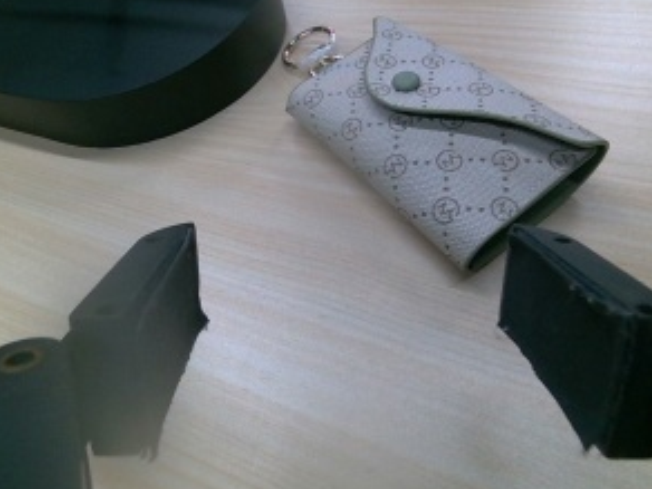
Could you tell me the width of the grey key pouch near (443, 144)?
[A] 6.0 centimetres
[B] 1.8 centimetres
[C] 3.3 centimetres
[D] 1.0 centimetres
A
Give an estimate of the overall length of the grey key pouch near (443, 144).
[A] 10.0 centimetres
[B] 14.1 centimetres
A
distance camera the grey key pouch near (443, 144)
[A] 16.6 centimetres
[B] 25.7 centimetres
A
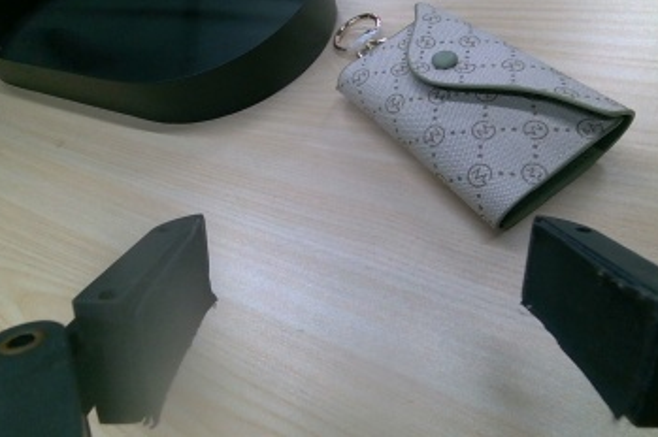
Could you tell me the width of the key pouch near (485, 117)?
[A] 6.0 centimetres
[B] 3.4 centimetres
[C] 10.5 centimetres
A
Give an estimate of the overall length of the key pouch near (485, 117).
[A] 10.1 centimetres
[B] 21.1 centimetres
A
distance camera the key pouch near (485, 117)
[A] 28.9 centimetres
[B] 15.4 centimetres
B
